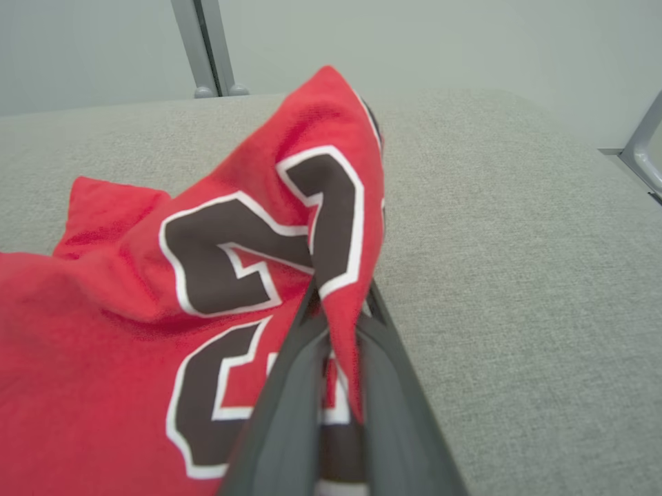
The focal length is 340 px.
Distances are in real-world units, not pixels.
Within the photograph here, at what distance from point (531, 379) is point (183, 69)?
2.504 feet

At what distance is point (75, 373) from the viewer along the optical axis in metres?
0.120

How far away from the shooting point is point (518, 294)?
182 mm

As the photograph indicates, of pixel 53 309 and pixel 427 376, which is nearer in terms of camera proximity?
pixel 53 309

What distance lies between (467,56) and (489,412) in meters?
0.743

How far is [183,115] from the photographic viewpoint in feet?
1.063

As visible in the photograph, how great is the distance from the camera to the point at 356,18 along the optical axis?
24.64 inches

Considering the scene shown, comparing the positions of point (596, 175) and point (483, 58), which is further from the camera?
point (483, 58)

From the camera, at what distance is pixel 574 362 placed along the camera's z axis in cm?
15.9

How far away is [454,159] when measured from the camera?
267 mm

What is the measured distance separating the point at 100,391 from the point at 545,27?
88.4 cm

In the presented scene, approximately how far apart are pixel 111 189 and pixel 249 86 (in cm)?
60.4

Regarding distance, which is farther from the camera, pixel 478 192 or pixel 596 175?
pixel 596 175

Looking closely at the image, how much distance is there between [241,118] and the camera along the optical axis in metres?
0.319

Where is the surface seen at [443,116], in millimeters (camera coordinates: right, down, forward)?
(107, -124, 321)

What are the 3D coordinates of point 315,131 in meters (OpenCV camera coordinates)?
(-0.004, -0.031, 0.092)

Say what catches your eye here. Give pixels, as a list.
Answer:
- red cloth [340,206]

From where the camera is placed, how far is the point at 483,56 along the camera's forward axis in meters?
0.687
